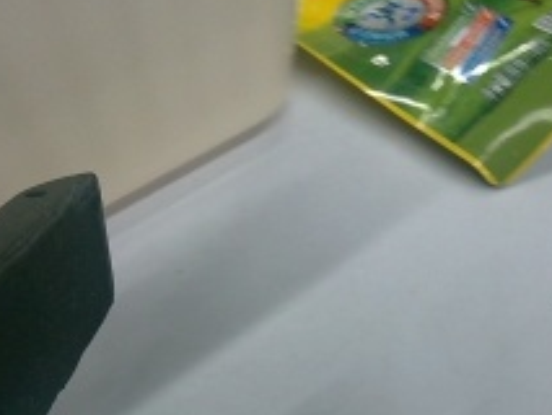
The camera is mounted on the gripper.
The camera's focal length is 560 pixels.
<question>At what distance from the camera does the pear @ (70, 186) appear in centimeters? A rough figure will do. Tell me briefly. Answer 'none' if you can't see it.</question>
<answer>none</answer>
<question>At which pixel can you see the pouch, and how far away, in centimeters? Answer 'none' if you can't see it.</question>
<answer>(485, 60), 19 centimetres</answer>
